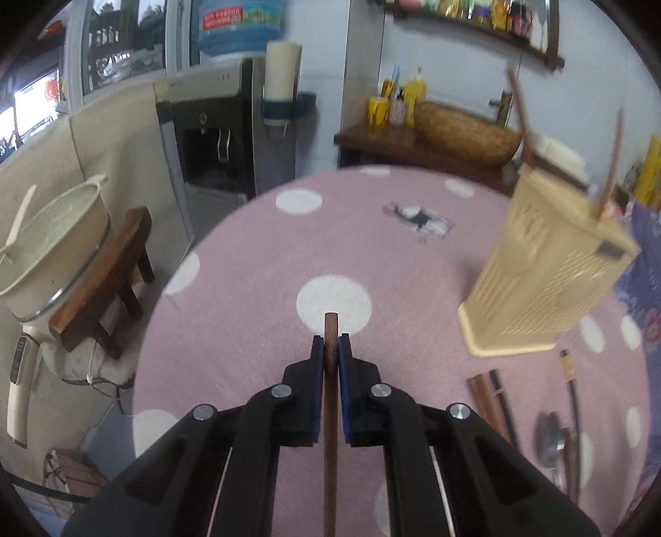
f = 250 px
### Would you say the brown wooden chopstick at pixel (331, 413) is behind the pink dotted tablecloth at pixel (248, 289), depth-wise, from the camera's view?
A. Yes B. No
B.

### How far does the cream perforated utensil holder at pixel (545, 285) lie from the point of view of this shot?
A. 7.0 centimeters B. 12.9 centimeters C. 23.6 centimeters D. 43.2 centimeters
B.

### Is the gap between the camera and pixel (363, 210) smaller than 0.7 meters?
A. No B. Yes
B.

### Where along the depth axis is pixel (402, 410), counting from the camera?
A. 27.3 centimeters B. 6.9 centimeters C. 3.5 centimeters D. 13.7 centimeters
B.

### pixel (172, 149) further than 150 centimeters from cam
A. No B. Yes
A.

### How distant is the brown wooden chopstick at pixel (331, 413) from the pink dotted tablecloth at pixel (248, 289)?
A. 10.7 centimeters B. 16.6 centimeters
B.

